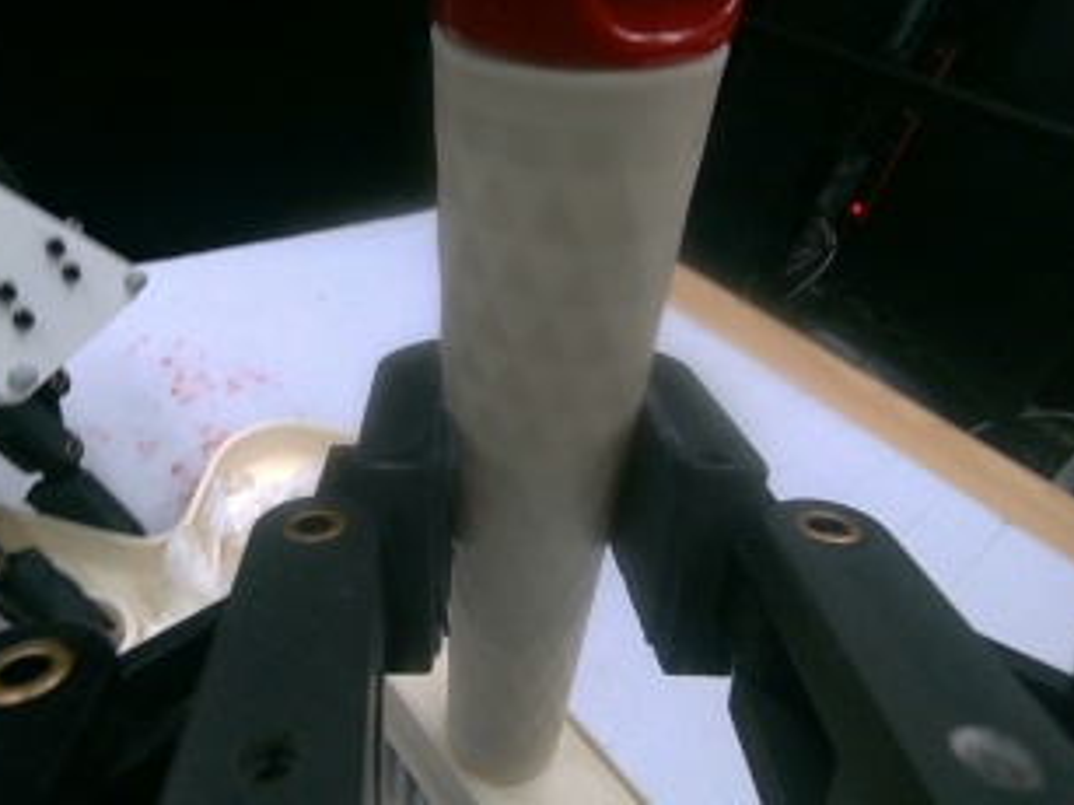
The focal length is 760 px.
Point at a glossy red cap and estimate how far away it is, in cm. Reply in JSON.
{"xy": [564, 15], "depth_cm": 5.4}
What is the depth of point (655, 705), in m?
0.266
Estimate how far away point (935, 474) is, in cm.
40.7
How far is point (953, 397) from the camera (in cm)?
167.0
